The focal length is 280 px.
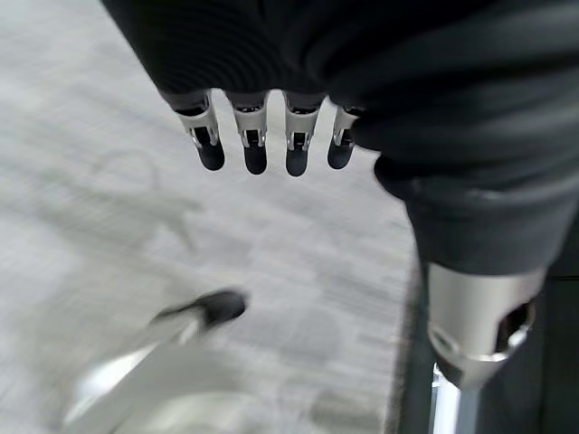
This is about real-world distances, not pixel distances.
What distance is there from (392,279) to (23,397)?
78.4 cm

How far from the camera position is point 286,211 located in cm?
67.1

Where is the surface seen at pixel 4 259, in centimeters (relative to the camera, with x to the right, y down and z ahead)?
(-51.6, 4.7, 49.8)

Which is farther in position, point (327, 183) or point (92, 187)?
point (327, 183)

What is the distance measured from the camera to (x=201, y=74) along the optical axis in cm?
7.9

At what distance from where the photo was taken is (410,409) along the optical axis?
68.3 centimetres

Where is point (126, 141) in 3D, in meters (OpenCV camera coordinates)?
(-0.351, -0.191, 0.590)

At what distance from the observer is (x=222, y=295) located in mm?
592

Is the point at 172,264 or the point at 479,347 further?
the point at 172,264

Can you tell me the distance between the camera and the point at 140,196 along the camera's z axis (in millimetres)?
581

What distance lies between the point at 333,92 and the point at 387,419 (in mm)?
813

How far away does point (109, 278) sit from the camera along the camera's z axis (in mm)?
544

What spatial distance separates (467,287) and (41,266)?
2.204 feet

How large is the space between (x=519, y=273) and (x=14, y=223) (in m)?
0.717

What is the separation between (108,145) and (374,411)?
83.8 cm

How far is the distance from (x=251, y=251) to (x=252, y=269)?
41 mm

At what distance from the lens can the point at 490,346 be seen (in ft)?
0.276

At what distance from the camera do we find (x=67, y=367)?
50.5 cm

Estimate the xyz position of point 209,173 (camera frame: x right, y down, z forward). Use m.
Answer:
(-0.191, -0.134, 0.629)

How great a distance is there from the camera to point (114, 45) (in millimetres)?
616

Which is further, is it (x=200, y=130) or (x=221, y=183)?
(x=221, y=183)

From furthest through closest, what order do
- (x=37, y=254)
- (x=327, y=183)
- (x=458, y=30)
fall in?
(x=327, y=183) > (x=37, y=254) > (x=458, y=30)

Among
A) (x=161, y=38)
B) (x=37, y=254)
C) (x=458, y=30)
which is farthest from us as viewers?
(x=37, y=254)
